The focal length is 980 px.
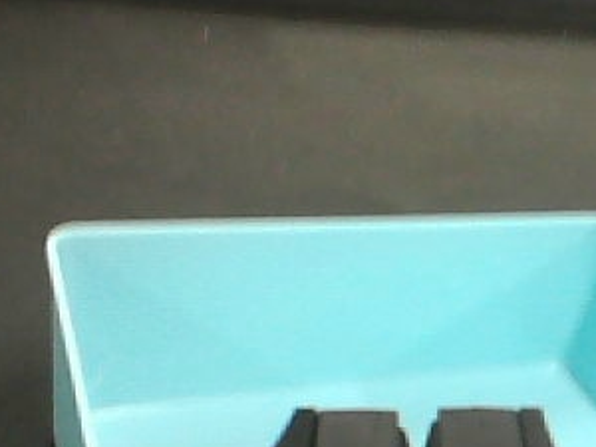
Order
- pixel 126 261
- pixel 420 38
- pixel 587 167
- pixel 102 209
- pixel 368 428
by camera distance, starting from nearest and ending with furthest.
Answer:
pixel 368 428, pixel 126 261, pixel 102 209, pixel 587 167, pixel 420 38

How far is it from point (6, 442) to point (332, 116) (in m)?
0.462

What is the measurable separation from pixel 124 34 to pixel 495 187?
0.403 meters

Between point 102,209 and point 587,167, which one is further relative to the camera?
point 587,167

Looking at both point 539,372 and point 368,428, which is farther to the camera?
point 539,372

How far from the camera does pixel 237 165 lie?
762 mm

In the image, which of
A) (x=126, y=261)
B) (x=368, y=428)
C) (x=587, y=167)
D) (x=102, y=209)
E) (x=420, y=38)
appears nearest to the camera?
(x=368, y=428)

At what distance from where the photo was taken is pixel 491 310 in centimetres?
55.1

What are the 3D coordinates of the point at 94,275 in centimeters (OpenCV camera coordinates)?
(-9.4, 2.4, 47.1)

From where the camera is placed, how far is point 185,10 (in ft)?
3.452

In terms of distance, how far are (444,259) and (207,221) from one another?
0.708ft

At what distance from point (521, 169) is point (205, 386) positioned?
16.09 inches

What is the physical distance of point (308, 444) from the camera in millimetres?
103

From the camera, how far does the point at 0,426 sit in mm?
495

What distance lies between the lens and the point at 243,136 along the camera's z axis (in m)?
0.809

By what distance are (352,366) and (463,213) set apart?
0.796 ft

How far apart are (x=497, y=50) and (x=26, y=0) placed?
49.4 centimetres

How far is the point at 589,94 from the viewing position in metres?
0.990

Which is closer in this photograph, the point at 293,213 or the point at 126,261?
the point at 126,261

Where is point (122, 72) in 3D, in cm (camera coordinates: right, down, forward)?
(-15.4, -13.4, 88.4)

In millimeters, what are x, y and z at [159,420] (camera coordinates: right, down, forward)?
(-68, 98, 505)

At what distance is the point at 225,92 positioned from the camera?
0.880 metres

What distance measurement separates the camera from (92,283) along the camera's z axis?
474 mm
